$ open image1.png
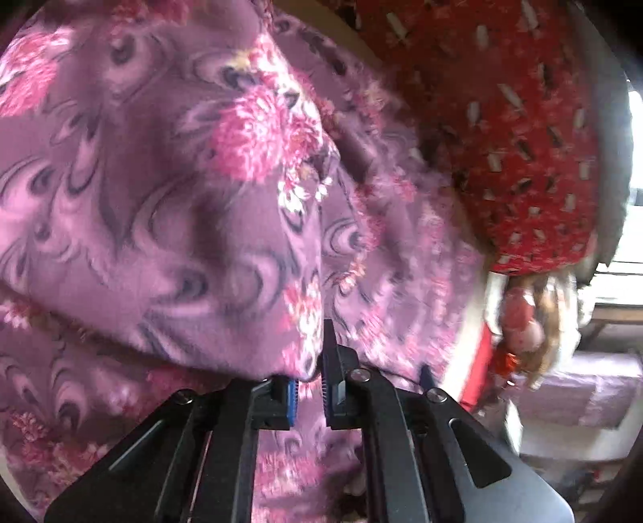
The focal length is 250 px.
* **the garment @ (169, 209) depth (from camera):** 6 centimeters.
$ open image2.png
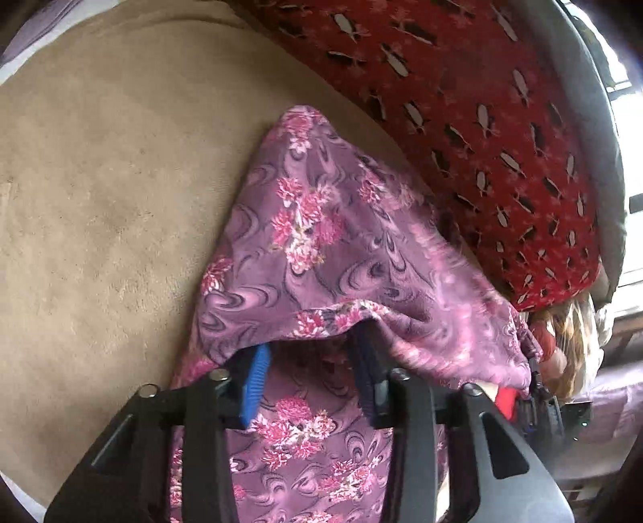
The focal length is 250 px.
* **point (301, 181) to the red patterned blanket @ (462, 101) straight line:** 26 centimeters.
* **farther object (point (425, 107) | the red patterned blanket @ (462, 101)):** Point (425, 107).
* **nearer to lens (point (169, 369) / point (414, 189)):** Point (169, 369).
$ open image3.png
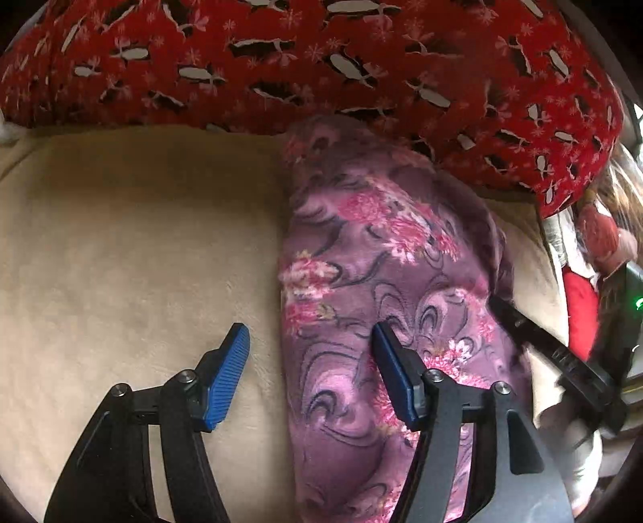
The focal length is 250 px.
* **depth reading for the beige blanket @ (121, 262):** 12 centimeters.
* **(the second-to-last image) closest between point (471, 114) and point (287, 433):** Point (287, 433).
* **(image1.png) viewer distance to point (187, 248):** 7 centimeters.
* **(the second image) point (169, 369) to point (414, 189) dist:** 30 centimeters.
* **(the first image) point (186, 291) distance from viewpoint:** 7 centimeters.
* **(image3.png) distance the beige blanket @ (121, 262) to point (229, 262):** 7 centimeters.
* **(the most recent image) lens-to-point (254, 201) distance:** 16 centimeters.
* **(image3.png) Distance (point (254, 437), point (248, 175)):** 17 centimeters.
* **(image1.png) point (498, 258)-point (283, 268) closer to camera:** Point (283, 268).
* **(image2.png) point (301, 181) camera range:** 17 centimeters.
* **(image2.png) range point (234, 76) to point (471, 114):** 29 centimeters.
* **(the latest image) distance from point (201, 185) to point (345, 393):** 15 centimeters.
